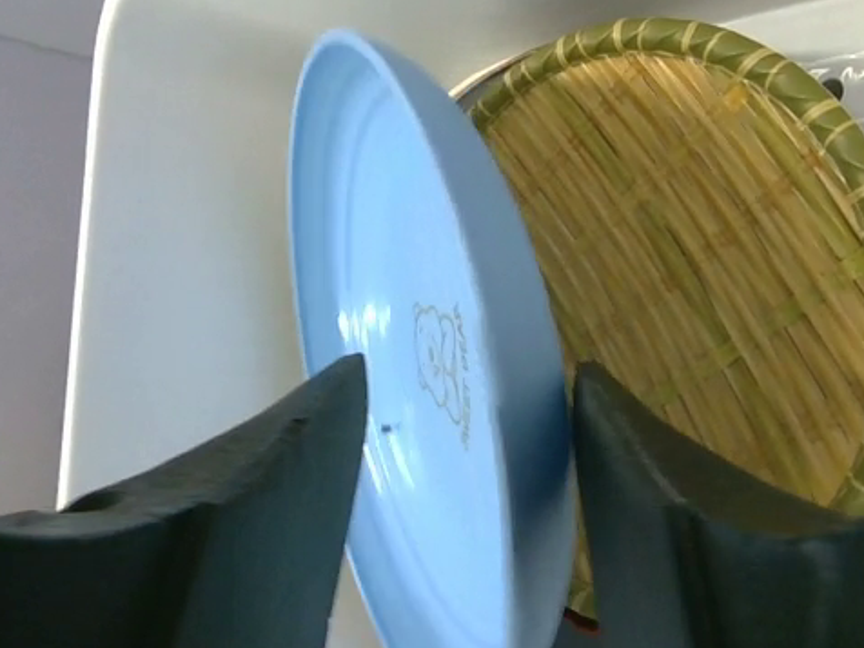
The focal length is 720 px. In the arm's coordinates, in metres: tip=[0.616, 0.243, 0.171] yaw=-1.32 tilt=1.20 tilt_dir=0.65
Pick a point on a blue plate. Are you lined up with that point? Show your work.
Blue plate: at (414, 267)
Going straight down, the gripper lands at: (674, 381)
Error right in the picture ≈ -0.052 m
Error up in the picture ≈ 0.033 m
Picture right, in the arm's axes = (cos(yaw), sin(yaw)) = (cos(-1.32), sin(-1.32)) = (0.248, -0.969)
Picture up, in the arm's axes = (-sin(yaw), cos(yaw)) = (0.969, 0.248)
Move = error right × picture right + error up × picture up = -0.052 × (0.248, -0.969) + 0.033 × (0.969, 0.248) = (0.019, 0.059) m
New position = tip + move = (0.616, 0.243) + (0.019, 0.059) = (0.635, 0.302) m
Length of the move = √(0.019² + 0.059²) = 0.062 m
Lined up (within 0.02 m)? 0.062 ≥ 0.02, so no
